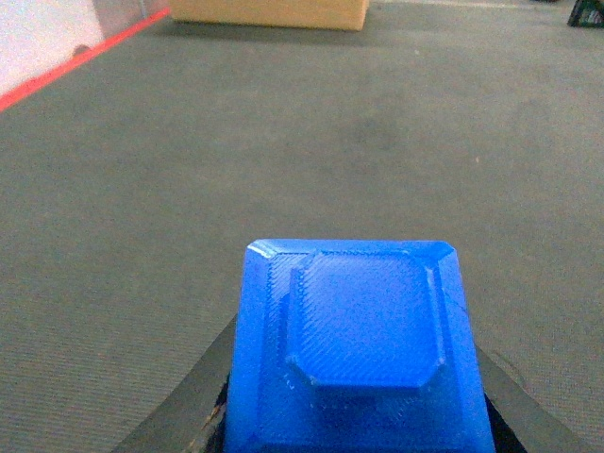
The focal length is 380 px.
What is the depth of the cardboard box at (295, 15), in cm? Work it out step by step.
Real size ≈ 45.8 cm
Endpoints: (172, 15), (364, 15)
Size in the image = 364 − 172 = 192 px
Distance = focal length × real size ÷ size in the image = 380 × 45.8 ÷ 192 = 90.6 cm
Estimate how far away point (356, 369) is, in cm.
6.1
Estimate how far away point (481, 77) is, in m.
0.664
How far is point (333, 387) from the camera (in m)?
0.060
